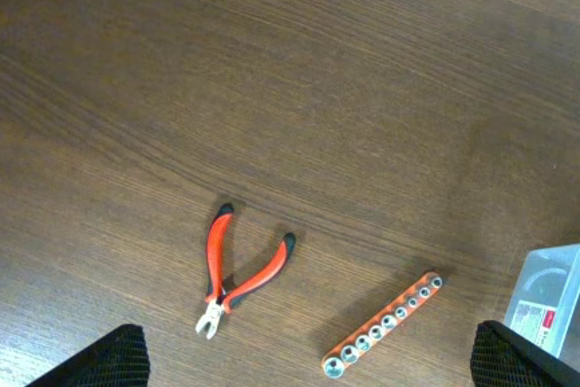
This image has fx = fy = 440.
| tool tip to the orange socket rail along axis | 0.210 m |
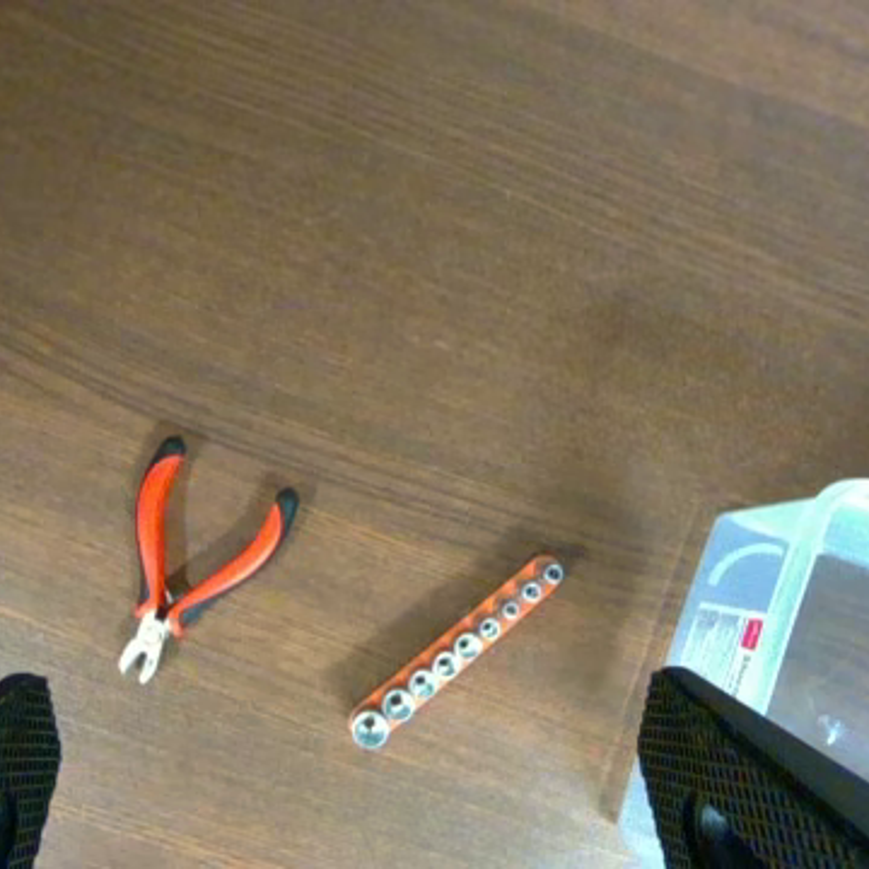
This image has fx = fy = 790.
| tool tip to the orange socket rail along axis | 0.214 m |
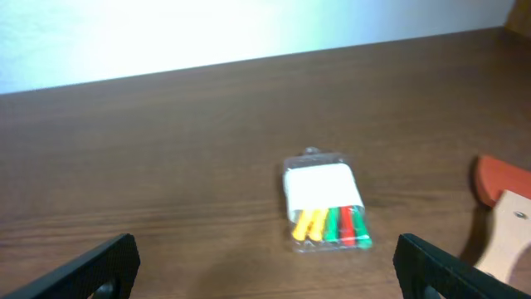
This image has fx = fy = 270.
| tool tip to the wooden handle at (509, 242) along axis | 0.097 m |
